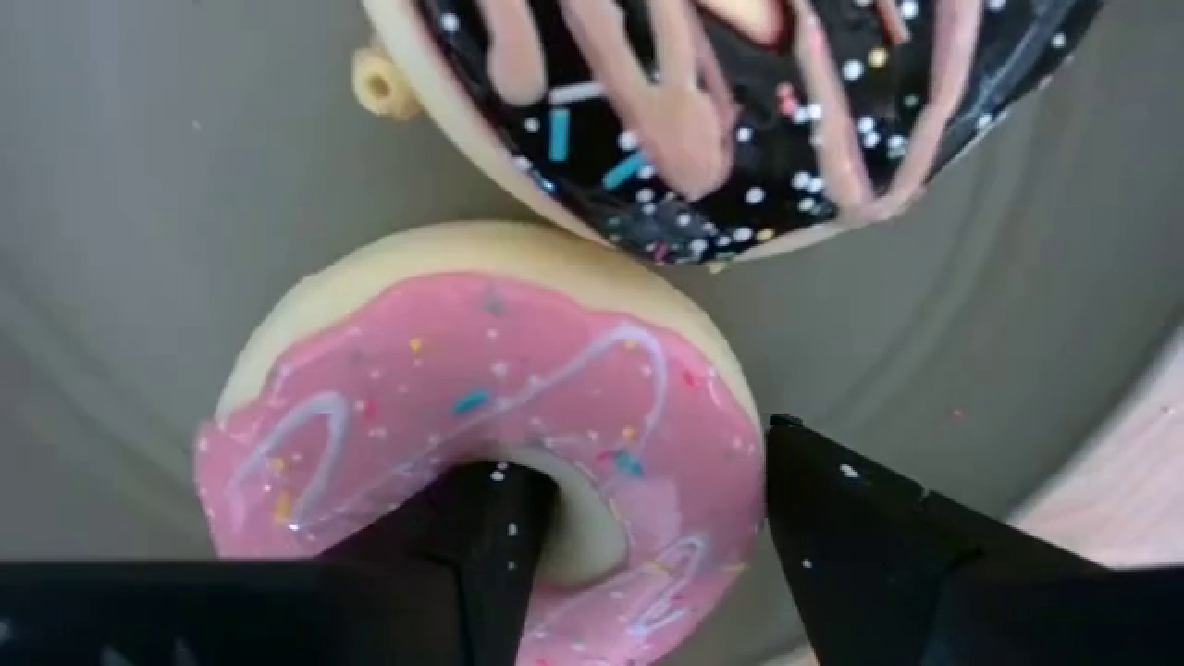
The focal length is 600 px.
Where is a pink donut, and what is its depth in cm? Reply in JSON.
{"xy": [480, 435], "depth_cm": 7.8}
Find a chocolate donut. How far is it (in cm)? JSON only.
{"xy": [742, 111], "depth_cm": 5.6}
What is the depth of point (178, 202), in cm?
8.7
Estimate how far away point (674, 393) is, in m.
0.079
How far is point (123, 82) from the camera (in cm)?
8.0
